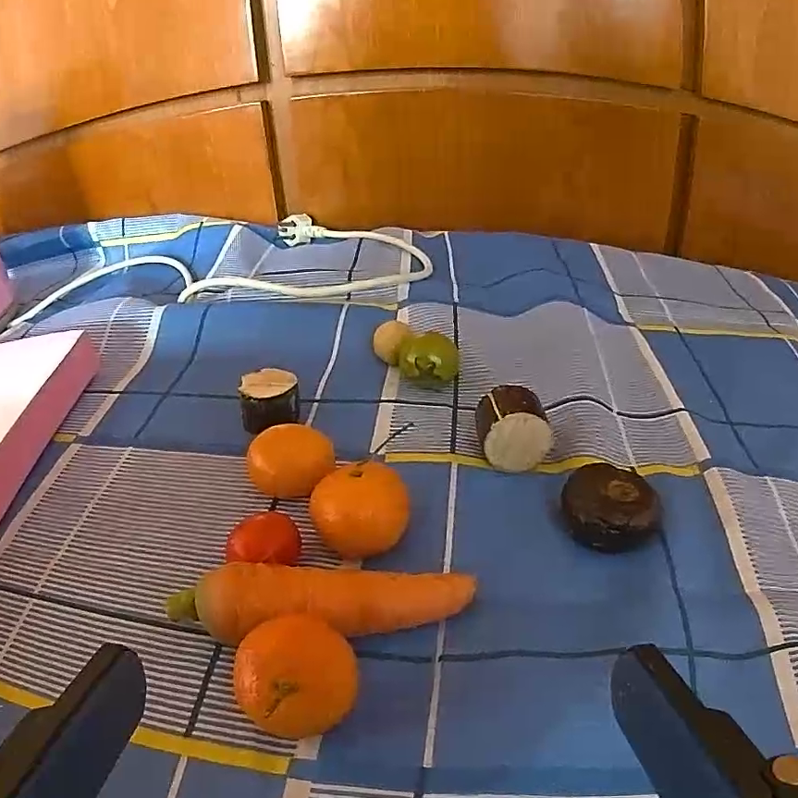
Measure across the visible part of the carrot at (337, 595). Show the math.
Real span ≈ 9.9 cm
Endpoints: (196, 606), (477, 585)
Span in pixels = √((477 − 196)² + (606 − 585)²) = 282 px
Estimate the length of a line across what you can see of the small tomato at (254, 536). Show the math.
Real span ≈ 2.7 cm
Endpoints: (229, 535), (300, 538)
Span in pixels = √((300 − 229)² + (538 − 535)²) = 71 px
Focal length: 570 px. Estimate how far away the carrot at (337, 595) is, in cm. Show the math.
Depth = focal length × real span / span in pixels = 570 × 9.9 / 282 = 20.0 cm
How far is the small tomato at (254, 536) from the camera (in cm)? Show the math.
Depth = focal length × real span / span in pixels = 570 × 2.7 / 71 = 21.7 cm
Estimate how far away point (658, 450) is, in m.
0.266
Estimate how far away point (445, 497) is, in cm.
25.1
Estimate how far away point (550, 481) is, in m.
0.255
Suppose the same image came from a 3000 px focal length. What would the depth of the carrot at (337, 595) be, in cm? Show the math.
Depth = focal length × real span / span in pixels = 3000 × 9.9 / 282 = 105.3 cm
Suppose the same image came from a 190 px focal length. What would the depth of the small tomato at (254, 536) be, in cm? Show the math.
Depth = focal length × real span / span in pixels = 190 × 2.7 / 71 = 7.2 cm
